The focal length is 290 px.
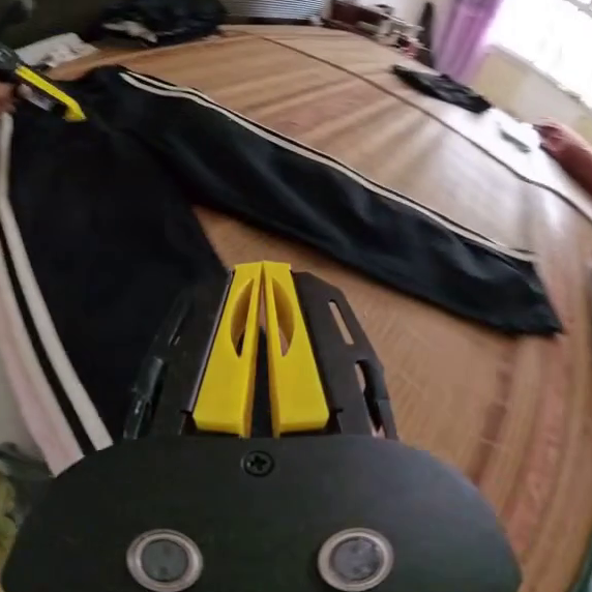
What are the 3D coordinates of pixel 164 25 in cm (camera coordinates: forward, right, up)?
(61.7, -43.7, 89.4)

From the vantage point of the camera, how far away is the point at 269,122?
21.45 inches

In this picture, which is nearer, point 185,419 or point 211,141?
point 185,419

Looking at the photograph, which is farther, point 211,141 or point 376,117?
point 376,117

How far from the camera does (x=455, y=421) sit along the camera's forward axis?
319 millimetres

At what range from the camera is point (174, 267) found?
0.315 m

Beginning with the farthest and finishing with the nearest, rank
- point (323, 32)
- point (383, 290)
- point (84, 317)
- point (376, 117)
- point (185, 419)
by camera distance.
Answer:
1. point (323, 32)
2. point (376, 117)
3. point (383, 290)
4. point (84, 317)
5. point (185, 419)

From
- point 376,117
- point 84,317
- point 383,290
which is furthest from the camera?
point 376,117

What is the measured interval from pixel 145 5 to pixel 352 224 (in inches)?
40.91

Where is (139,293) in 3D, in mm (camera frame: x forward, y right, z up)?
(289, -170, -3)

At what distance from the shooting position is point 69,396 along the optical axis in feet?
0.723

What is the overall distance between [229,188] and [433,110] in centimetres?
88.5

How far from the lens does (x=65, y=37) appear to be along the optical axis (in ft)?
1.874

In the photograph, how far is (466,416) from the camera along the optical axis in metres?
0.324

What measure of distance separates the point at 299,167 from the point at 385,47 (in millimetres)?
1816

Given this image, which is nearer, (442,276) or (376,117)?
(442,276)

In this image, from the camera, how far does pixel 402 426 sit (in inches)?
12.11

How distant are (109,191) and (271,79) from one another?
0.626 m

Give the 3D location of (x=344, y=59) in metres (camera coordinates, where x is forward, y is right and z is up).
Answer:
(0.947, 0.237, 0.976)

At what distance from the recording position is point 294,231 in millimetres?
400

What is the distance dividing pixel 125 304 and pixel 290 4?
7.321 feet

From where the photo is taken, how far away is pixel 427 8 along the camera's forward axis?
2.370 meters

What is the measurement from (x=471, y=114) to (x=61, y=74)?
1.577 m
